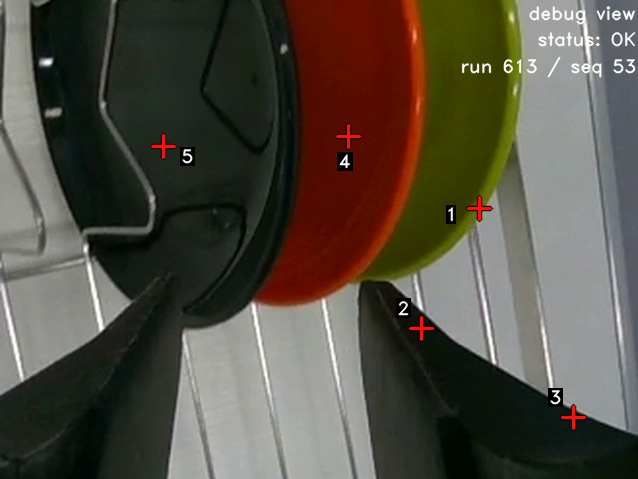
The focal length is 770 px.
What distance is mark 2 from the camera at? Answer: roughly 11.6 cm
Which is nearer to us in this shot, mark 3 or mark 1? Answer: mark 3
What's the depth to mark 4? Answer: roughly 21.5 cm
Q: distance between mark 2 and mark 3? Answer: roughly 3.5 cm
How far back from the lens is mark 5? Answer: roughly 23.2 cm
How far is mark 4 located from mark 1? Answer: roughly 4.1 cm
